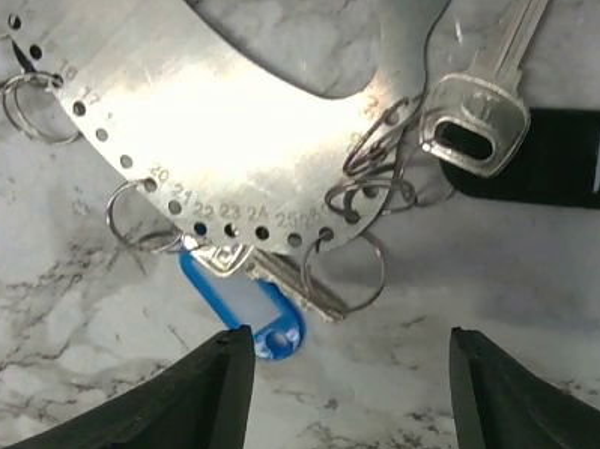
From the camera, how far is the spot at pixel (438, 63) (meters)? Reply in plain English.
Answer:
The spot at pixel (438, 63) sits 0.140 m from the camera.
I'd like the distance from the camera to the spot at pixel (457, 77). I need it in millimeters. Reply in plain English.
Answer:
The distance from the camera to the spot at pixel (457, 77) is 139 mm.
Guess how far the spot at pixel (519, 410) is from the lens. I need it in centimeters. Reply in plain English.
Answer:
Relative to the camera, the spot at pixel (519, 410) sits at a depth of 8.4 cm.
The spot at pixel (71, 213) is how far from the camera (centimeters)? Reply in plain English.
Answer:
The range from the camera to the spot at pixel (71, 213) is 20.3 cm.
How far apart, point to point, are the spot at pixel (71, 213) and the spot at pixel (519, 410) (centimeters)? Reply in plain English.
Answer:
The spot at pixel (519, 410) lies at a distance from the spot at pixel (71, 213) of about 16.3 cm.
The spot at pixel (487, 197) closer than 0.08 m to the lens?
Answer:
No.
